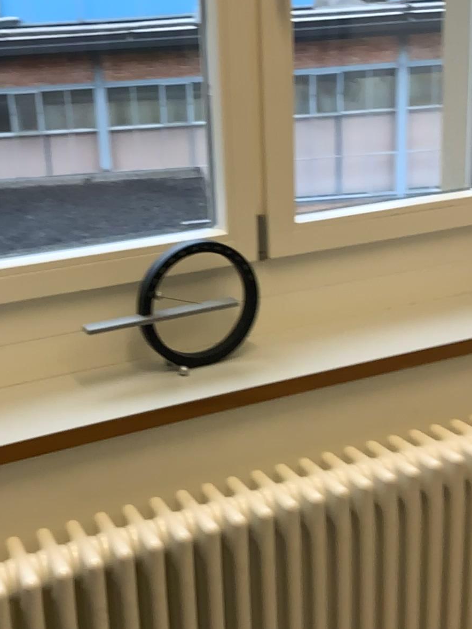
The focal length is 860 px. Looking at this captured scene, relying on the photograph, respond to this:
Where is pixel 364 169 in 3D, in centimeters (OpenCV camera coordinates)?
(37, -42, 249)

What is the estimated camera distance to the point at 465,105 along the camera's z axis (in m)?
1.85

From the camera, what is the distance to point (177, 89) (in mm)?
3576

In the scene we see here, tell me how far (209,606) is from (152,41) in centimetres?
261

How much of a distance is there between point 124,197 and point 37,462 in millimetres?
2891

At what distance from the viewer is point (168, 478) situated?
1.43m

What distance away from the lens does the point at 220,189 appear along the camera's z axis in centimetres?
156

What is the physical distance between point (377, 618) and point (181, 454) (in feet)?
1.49

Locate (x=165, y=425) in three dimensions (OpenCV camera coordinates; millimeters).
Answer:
(-116, 182, 1402)

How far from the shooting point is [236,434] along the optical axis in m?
1.48

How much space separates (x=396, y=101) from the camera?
2.26 meters

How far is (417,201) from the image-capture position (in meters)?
1.80

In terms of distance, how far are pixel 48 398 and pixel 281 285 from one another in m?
0.52

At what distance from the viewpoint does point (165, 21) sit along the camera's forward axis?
3258 mm

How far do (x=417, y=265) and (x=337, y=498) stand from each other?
614 millimetres

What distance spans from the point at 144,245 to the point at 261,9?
0.46 meters

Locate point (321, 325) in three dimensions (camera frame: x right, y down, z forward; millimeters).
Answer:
(168, 22, 1720)

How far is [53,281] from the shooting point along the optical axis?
4.78ft
